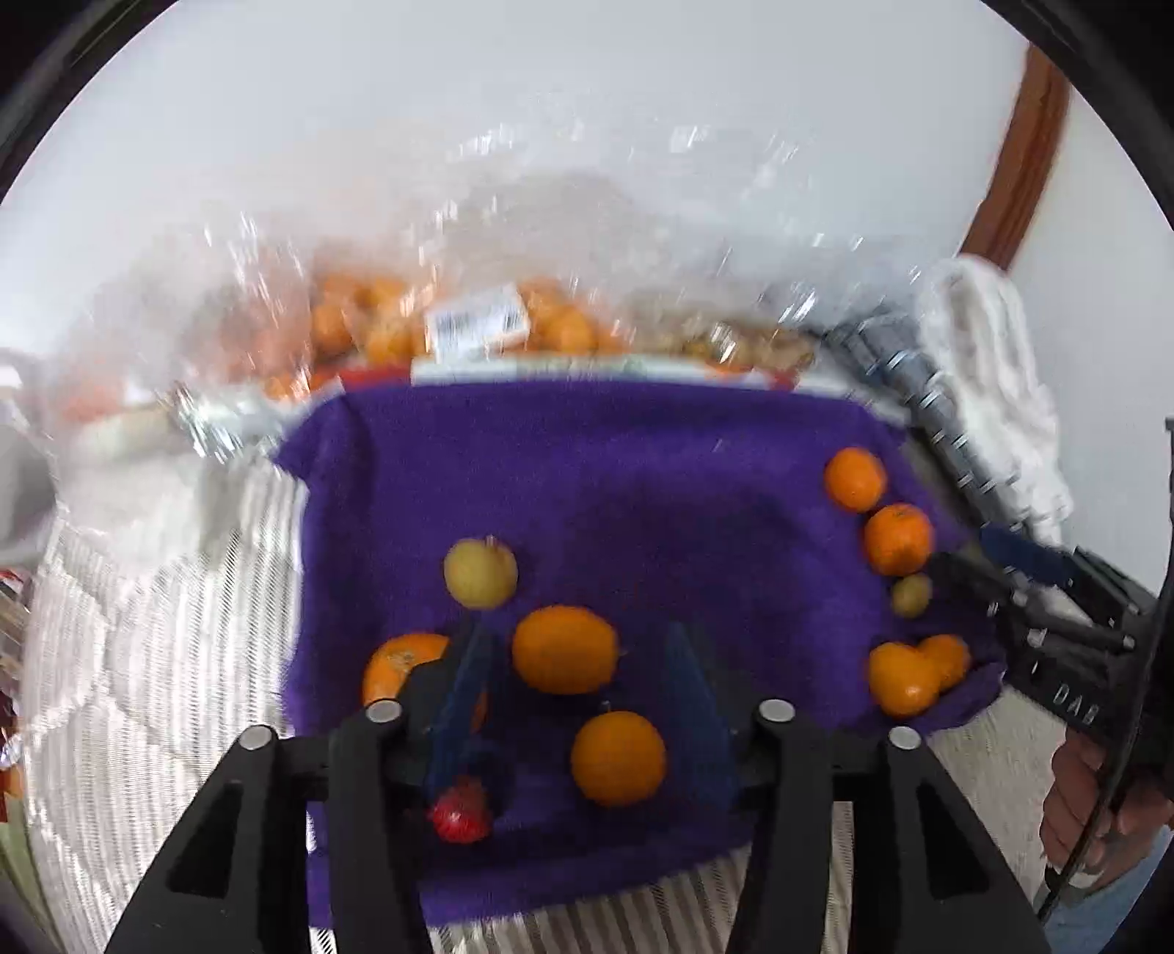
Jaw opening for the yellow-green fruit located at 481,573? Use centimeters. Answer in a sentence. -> To fit around the yellow-green fruit located at 481,573, the fingers should spread 3 centimeters.
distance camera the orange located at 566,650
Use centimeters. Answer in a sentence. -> The camera sees the orange located at 566,650 at a depth of 14 centimeters.
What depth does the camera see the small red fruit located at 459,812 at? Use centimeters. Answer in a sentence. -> The depth of the small red fruit located at 459,812 is 11 centimeters.
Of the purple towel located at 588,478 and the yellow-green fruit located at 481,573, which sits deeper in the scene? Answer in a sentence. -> Of the pair the purple towel located at 588,478 and the yellow-green fruit located at 481,573, the one farther out is the purple towel.
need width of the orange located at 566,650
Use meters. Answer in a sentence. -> The physical width of the orange located at 566,650 comes out to 0.04 meters.
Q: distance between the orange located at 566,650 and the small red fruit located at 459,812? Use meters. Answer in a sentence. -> The straight-line distance between the orange located at 566,650 and the small red fruit located at 459,812 is 0.06 meters.
